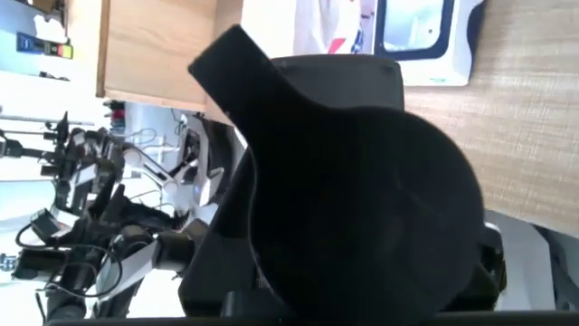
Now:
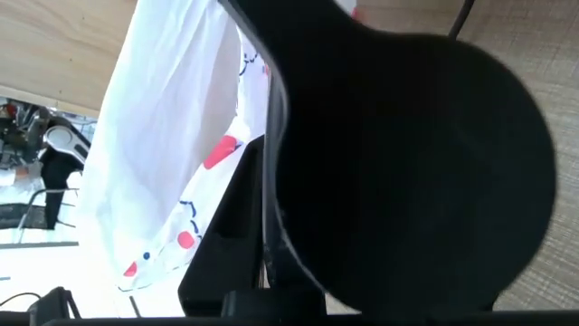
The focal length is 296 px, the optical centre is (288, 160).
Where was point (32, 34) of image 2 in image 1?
[144, 52]
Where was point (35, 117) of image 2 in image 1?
[110, 145]
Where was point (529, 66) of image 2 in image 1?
out of view
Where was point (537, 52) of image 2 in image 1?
out of view
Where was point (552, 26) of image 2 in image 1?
out of view
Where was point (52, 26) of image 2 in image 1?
[154, 43]
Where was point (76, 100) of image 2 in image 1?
[175, 96]
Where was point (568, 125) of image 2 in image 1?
out of view
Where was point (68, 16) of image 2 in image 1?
[163, 34]
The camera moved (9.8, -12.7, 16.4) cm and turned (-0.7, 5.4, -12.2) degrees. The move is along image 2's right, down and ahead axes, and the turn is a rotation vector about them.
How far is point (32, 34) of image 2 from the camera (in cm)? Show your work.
Same point in image 1: (144, 52)
Lens distortion: small
With the camera's turn undone = (144, 52) rotated by (0.7, -5.4, 12.2) degrees = (136, 10)
Shift in x = 136 − 32 = 104 px
Pixels from centre = 136 − 288 = -152 px
Depth = (focal length × move right − pixels from centre × move ahead) ÷ shift = (296 × 9.8 − (-152) × 16.4) ÷ 104 = (2900.8 − (-2492.8)) ÷ 104 = 5393.6 ÷ 104 = 51.9 cm
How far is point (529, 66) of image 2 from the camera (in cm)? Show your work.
Same point in image 1: out of view, so can't triangulate
Depth by eye ≈ 15.7 cm
